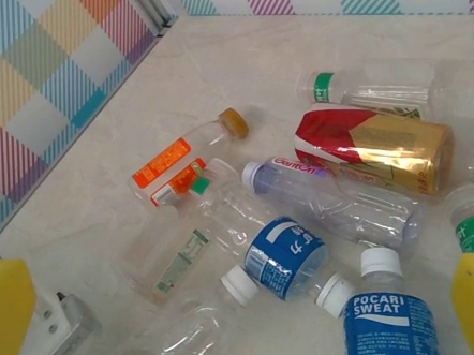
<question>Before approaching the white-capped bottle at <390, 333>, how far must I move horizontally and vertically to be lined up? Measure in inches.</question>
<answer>right: 4.0, down: 7.0</answer>
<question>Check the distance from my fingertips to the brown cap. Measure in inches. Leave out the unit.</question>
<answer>16.8</answer>
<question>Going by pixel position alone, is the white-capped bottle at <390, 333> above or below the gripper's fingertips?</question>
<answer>below</answer>
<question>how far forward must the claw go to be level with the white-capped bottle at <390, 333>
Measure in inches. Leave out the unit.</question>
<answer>4.7</answer>
